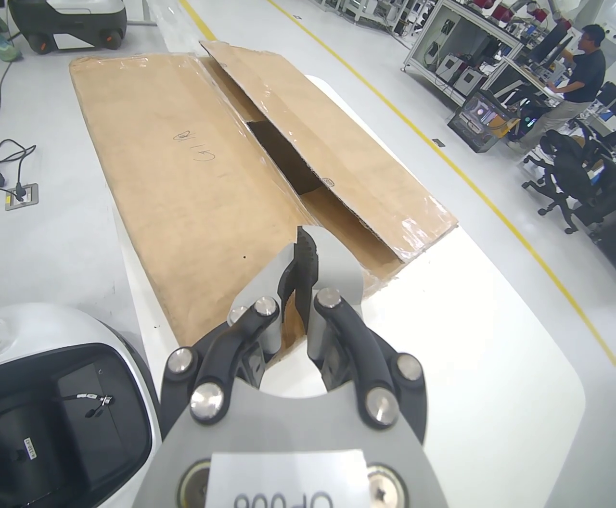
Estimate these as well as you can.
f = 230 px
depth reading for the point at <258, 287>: 96 mm
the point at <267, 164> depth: 191 mm
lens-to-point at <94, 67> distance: 201 mm
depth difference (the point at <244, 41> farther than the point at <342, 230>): 1955 mm
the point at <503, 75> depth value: 2115 mm
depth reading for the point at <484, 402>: 300 mm
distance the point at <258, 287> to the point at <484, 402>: 402 mm
